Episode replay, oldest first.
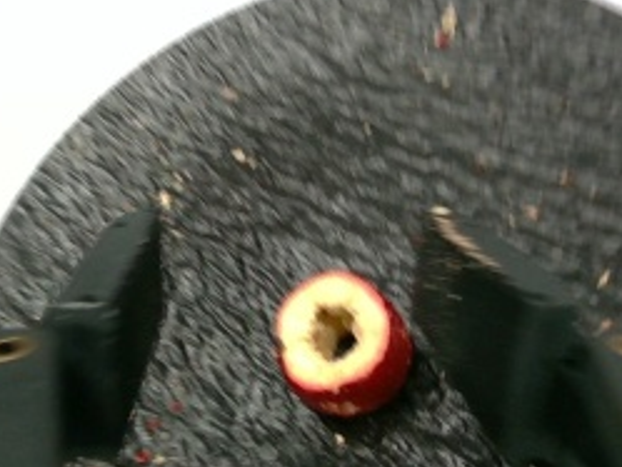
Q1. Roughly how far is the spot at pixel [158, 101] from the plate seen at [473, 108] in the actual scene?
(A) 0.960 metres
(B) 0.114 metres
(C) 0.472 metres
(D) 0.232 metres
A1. (B)

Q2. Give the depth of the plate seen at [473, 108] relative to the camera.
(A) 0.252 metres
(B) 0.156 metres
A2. (B)

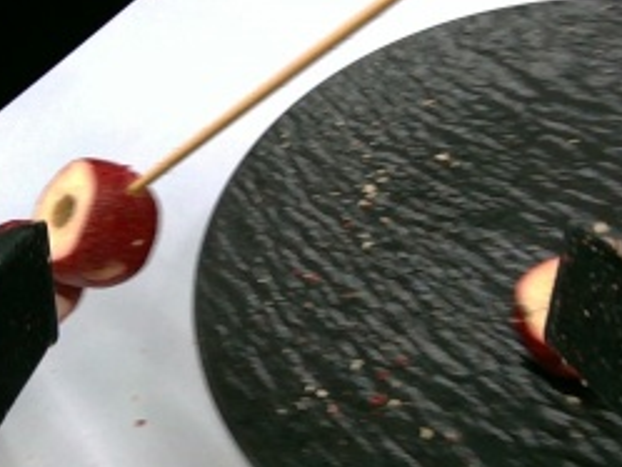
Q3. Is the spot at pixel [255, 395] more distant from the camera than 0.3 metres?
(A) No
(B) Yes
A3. (A)

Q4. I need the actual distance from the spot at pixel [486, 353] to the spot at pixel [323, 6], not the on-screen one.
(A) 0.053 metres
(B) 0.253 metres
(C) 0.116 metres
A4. (B)

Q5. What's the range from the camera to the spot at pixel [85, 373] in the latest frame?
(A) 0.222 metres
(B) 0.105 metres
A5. (A)

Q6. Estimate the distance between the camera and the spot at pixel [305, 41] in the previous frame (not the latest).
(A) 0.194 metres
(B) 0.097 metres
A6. (A)

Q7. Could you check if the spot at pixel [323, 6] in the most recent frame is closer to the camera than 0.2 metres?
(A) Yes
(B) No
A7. (B)

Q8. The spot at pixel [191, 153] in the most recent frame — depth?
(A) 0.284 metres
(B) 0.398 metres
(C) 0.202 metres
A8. (A)

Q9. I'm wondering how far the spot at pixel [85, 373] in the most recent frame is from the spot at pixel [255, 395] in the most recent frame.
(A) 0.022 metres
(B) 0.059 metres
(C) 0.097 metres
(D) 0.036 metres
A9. (C)

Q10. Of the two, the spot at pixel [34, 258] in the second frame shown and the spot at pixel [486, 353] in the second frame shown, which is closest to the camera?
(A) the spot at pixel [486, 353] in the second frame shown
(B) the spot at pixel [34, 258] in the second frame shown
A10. (B)

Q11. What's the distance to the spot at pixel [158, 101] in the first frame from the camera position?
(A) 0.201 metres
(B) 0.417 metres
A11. (A)

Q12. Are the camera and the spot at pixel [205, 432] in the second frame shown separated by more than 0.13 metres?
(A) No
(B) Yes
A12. (B)

